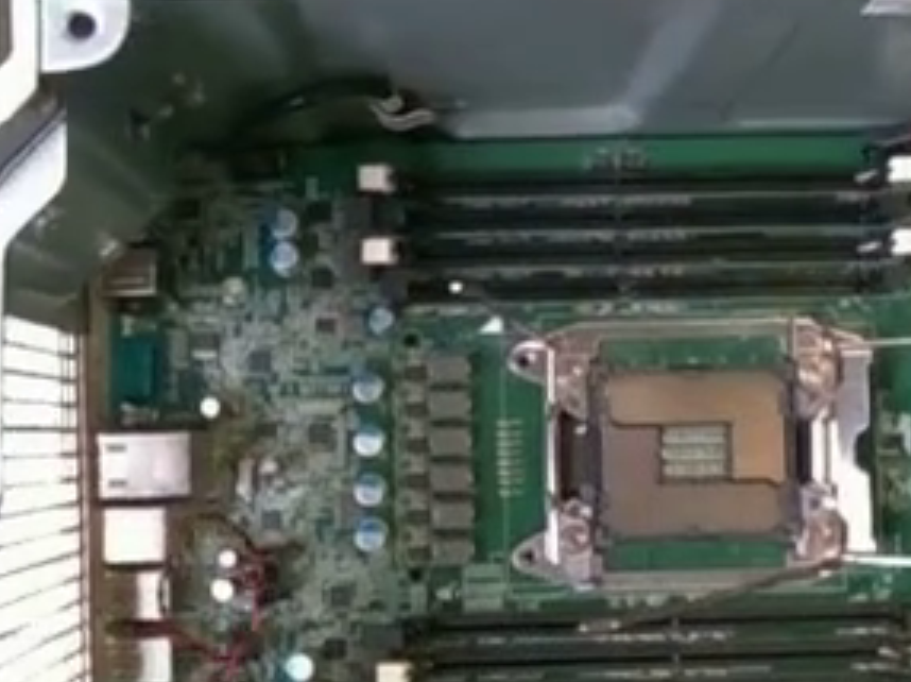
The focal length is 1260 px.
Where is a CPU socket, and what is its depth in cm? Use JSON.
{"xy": [705, 470], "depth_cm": 35.9}
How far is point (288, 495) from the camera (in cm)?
35.8
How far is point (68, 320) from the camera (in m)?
0.316
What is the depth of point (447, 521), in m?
0.352
